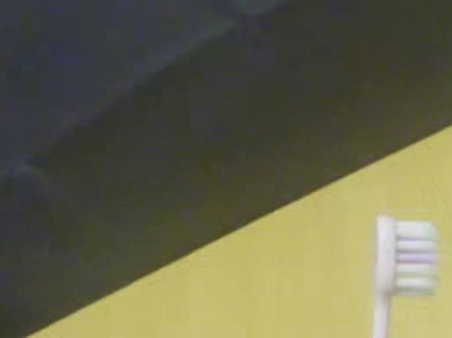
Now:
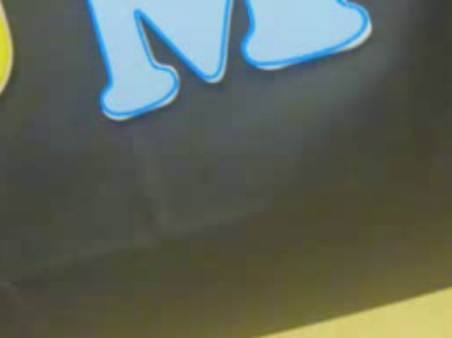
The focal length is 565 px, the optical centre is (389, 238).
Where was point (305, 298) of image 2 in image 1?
[437, 56]
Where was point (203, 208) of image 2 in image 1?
out of view
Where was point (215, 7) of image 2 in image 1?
out of view
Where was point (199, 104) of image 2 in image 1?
out of view
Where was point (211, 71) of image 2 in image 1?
out of view
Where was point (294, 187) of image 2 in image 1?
out of view
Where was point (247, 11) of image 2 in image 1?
out of view
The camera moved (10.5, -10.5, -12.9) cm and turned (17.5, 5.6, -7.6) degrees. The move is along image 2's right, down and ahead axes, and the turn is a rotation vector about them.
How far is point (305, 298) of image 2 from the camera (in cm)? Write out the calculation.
Same point in image 1: (437, 56)
Lens distortion: too large to triangulate
Estimated depth ≈ 64.1 cm
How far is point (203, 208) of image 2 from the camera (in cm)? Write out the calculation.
Same point in image 1: out of view, so can't triangulate
Estimated depth ≈ 56.8 cm
